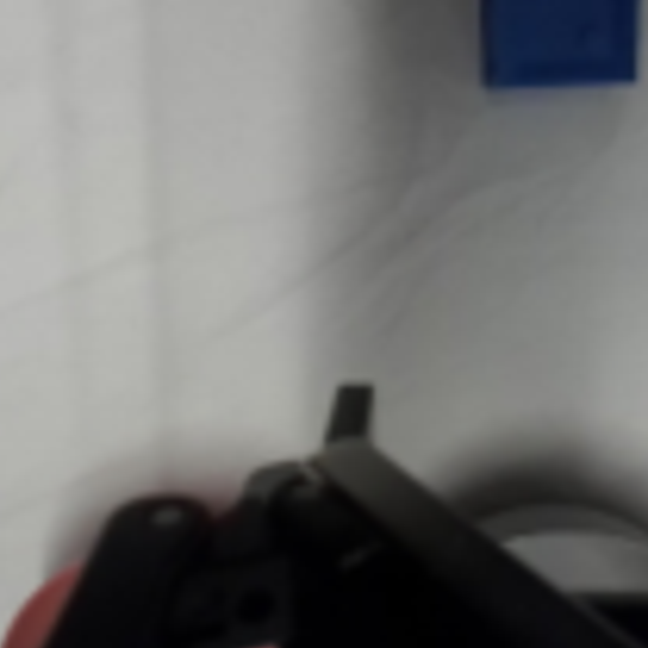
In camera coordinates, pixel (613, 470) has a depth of 376 millimeters.
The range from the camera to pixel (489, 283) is 357 millimeters.
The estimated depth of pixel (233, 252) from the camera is 365 millimeters.
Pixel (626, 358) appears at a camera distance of 360 millimeters.
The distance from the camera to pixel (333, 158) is 348 millimeters.
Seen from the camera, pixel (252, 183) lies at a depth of 356 millimeters.
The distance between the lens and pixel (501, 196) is 345 millimeters.
